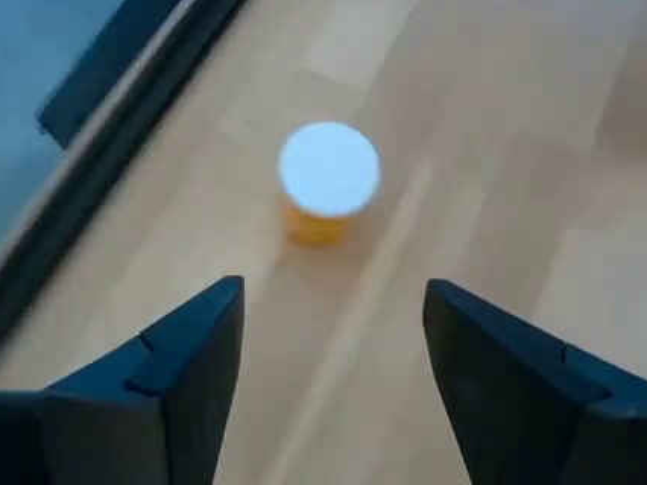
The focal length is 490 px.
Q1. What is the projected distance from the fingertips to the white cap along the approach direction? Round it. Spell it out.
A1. five inches

